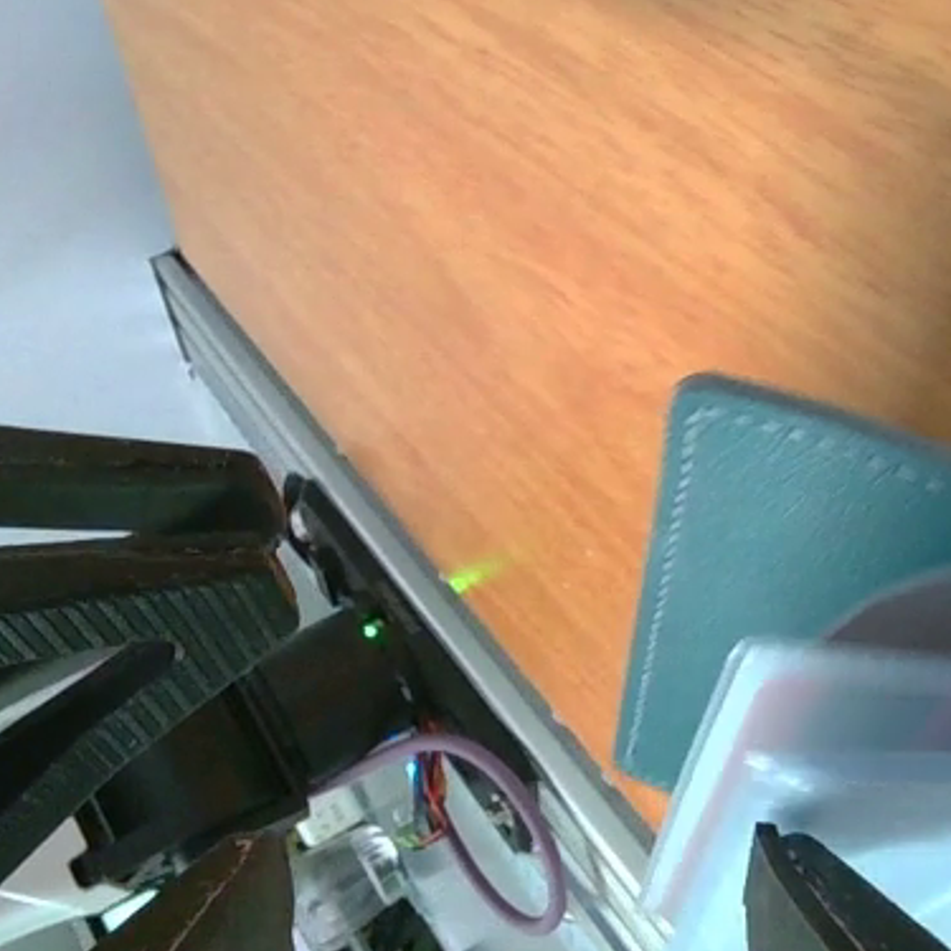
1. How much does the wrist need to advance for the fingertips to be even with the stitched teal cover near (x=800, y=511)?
3.2 centimeters
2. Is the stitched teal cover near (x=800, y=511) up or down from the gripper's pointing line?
up
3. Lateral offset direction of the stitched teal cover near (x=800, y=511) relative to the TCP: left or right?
right
